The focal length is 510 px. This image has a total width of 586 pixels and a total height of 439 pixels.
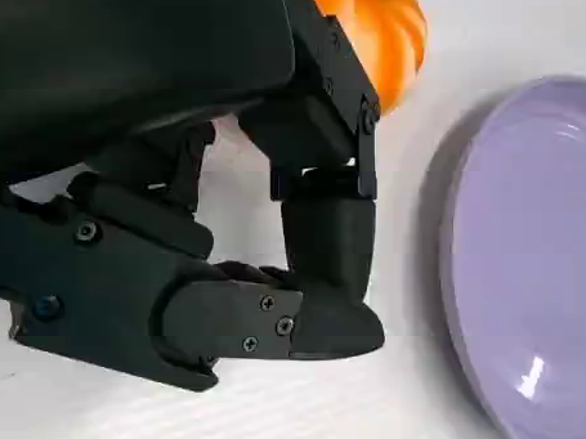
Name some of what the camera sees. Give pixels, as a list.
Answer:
- bread [366,8]

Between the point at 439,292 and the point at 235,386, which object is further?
the point at 439,292

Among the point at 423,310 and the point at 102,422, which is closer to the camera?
the point at 102,422

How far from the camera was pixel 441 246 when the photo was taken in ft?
0.723

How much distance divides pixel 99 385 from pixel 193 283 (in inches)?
4.07

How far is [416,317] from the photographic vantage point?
0.229 meters

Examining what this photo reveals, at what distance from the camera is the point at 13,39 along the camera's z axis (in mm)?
56

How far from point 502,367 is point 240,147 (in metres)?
0.164

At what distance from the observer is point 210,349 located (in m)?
0.094

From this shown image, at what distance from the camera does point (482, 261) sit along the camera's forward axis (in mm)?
246

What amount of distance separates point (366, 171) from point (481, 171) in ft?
0.447

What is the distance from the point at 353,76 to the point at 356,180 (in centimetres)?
2.7

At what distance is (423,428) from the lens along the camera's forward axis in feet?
0.734

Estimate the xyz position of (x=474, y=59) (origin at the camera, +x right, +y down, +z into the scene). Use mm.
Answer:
(95, -84, 262)

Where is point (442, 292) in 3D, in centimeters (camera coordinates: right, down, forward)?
(6.4, 3.2, 21.7)

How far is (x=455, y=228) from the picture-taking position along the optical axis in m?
0.211

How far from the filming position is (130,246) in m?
0.085

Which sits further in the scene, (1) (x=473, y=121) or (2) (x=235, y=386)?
(1) (x=473, y=121)
